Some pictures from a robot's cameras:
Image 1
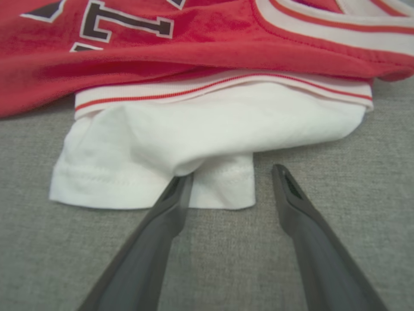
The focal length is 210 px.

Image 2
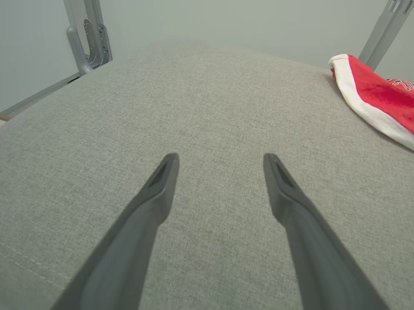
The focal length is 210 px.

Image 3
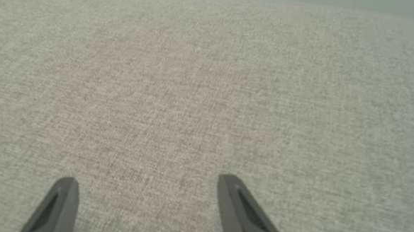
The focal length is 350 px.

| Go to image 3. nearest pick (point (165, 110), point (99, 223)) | Point (99, 223). |
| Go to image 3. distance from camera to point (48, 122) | 5.6 in. |
